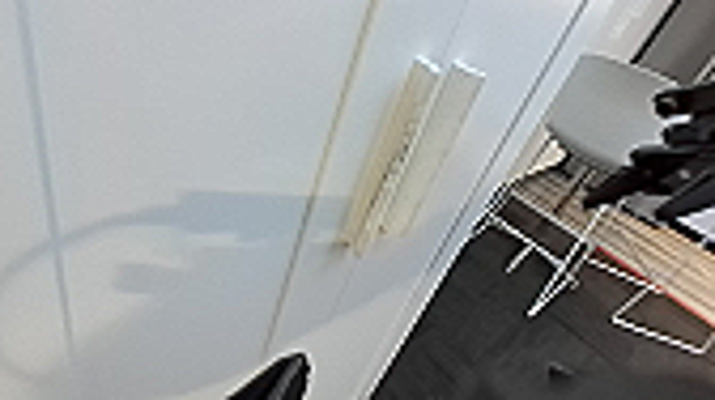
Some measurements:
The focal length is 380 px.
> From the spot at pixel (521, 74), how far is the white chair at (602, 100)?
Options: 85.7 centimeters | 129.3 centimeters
129.3 centimeters
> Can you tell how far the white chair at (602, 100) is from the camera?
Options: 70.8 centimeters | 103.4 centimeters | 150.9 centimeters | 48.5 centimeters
150.9 centimeters
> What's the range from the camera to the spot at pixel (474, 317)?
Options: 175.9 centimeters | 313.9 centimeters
175.9 centimeters
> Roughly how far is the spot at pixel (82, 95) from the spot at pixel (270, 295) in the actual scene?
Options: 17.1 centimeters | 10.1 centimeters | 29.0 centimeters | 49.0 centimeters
29.0 centimeters
